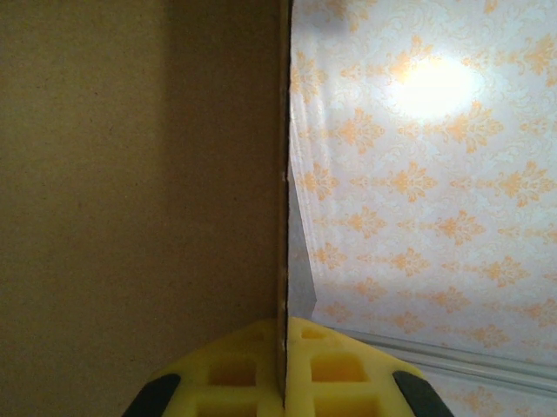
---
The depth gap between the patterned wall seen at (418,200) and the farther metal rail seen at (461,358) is 128 mm.
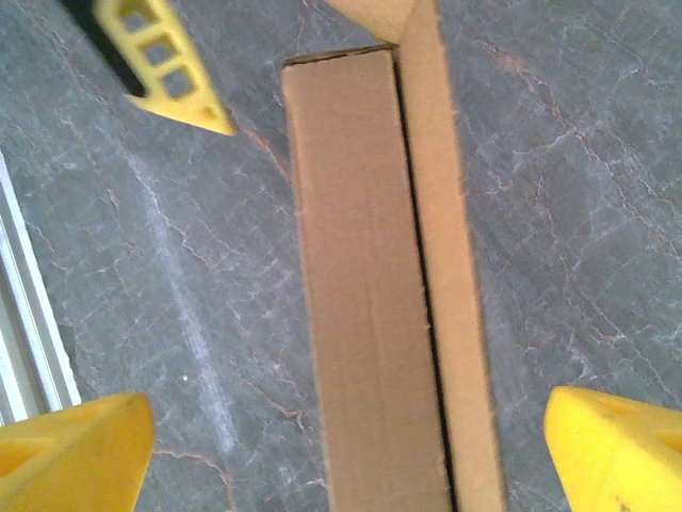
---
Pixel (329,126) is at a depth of 142 mm.
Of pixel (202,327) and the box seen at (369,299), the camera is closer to the box seen at (369,299).
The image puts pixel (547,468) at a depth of 272 mm.
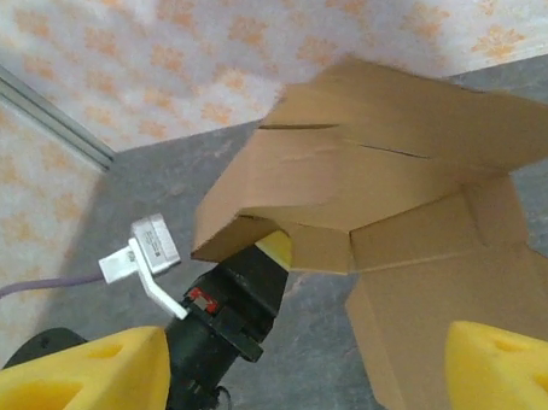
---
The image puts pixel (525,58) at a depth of 548 mm.
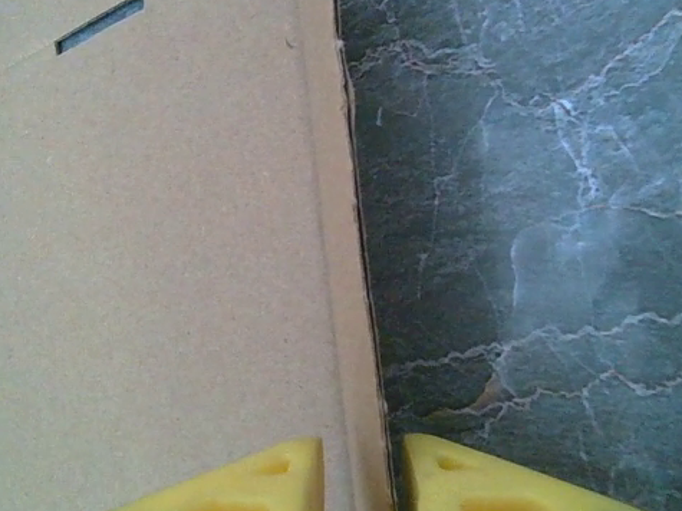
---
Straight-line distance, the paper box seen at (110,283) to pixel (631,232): 128 mm.
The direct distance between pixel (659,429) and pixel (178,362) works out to 105 mm.
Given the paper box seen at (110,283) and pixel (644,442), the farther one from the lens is the paper box seen at (110,283).
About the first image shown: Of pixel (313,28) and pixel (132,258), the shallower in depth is pixel (132,258).
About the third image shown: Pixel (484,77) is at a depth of 566 mm.
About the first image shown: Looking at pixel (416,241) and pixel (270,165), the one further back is pixel (416,241).
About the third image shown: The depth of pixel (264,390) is 525 mm.
